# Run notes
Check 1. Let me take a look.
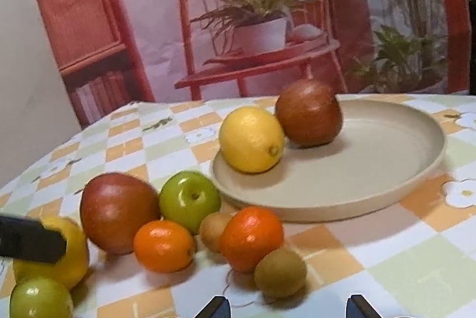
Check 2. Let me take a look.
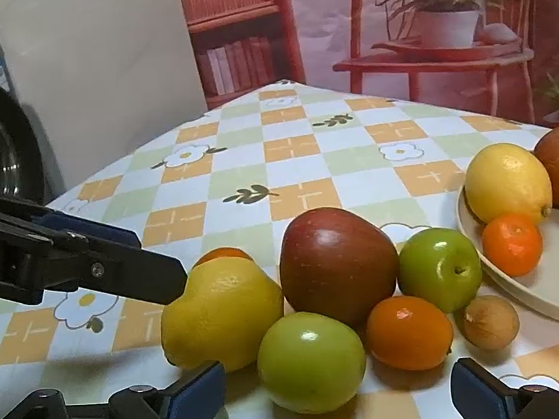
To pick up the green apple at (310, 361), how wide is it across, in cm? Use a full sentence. In reality, the green apple at (310, 361) is 4.5 centimetres wide.
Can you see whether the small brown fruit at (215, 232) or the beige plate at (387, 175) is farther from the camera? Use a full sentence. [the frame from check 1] When the small brown fruit at (215, 232) and the beige plate at (387, 175) are compared by camera distance, the farther is the beige plate.
